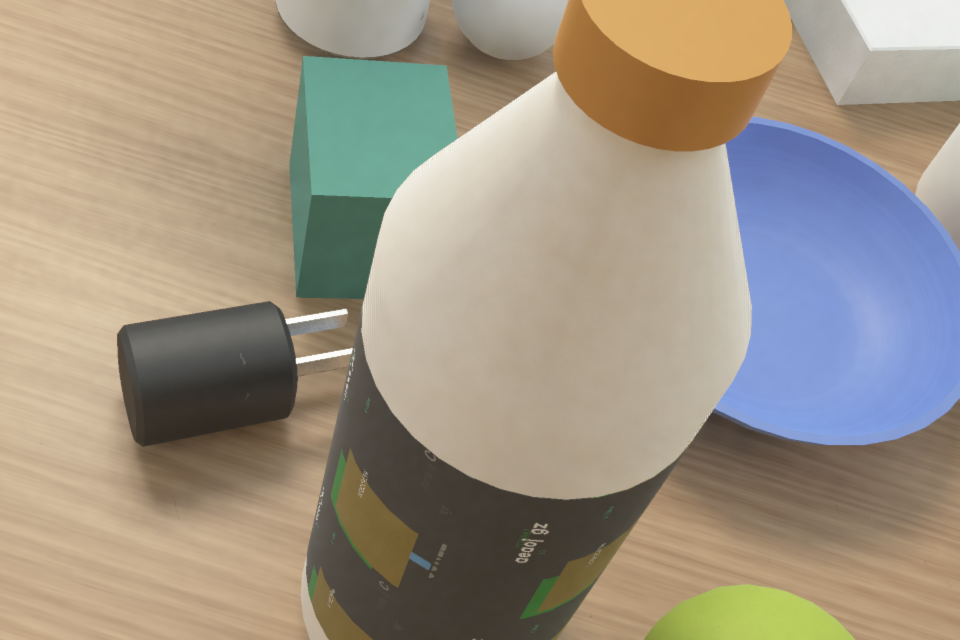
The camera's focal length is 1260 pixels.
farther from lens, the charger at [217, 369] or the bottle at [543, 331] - The charger.
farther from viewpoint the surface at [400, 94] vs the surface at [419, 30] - The surface at [419, 30].
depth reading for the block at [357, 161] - 13.5in.
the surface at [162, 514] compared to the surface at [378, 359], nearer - The surface at [378, 359].
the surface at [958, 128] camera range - 17.1in.
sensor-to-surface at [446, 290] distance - 7.7in.
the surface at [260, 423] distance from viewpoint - 13.3in.
